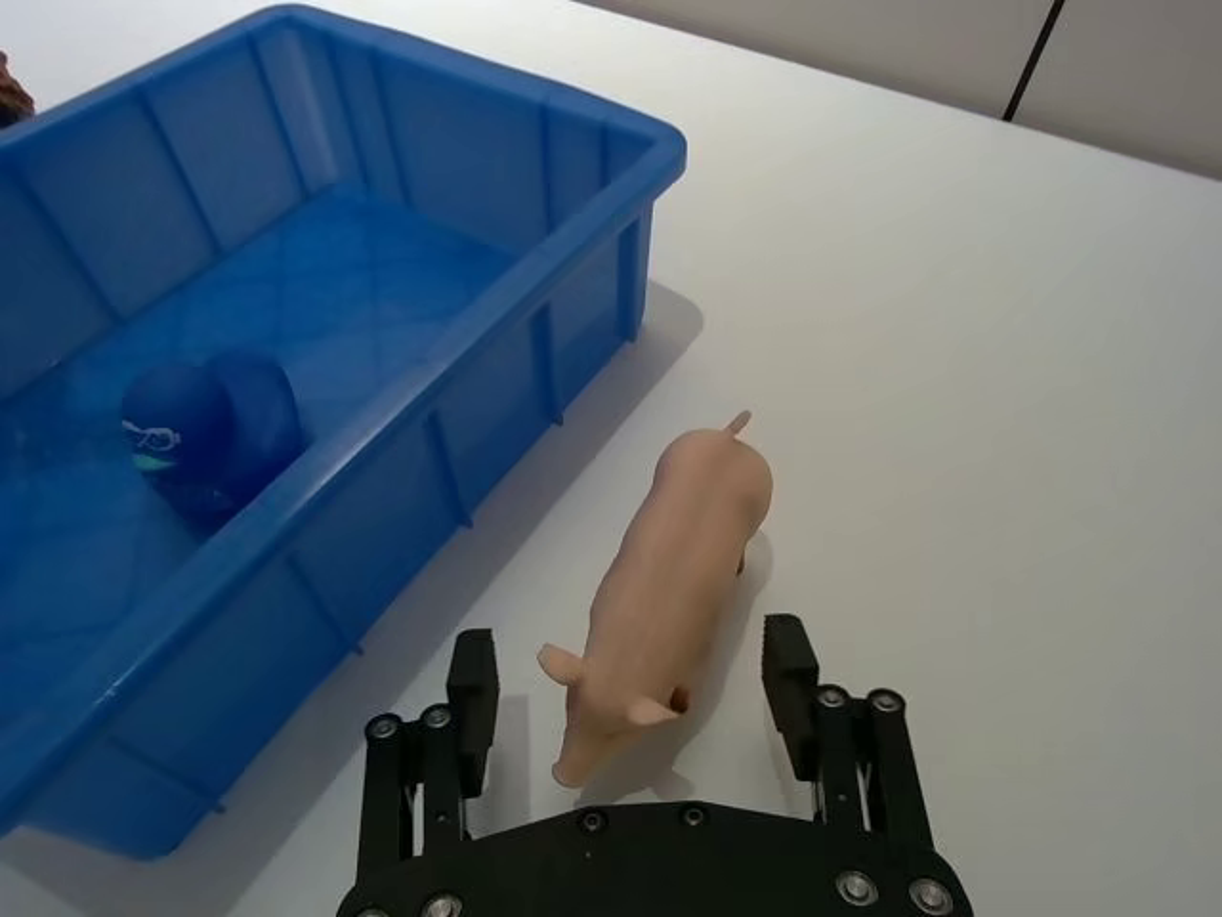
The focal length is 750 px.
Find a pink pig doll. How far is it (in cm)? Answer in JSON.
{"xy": [673, 574], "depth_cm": 16.6}
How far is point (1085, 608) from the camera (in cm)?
21.2
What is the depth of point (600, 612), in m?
0.164
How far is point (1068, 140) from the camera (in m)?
0.353
